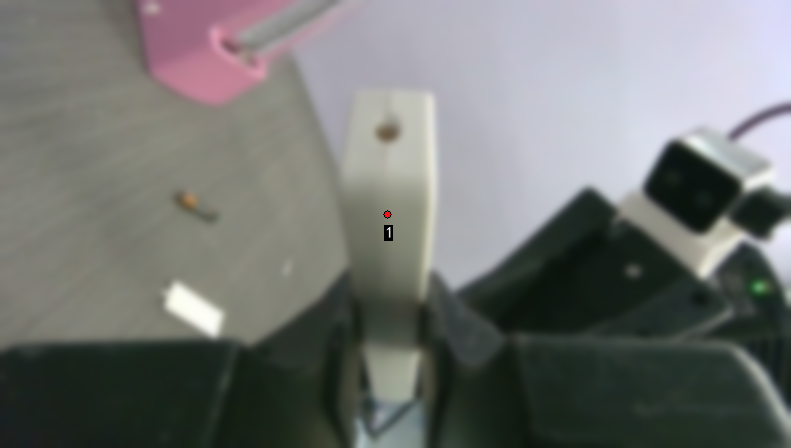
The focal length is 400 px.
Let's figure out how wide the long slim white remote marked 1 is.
1.9 cm
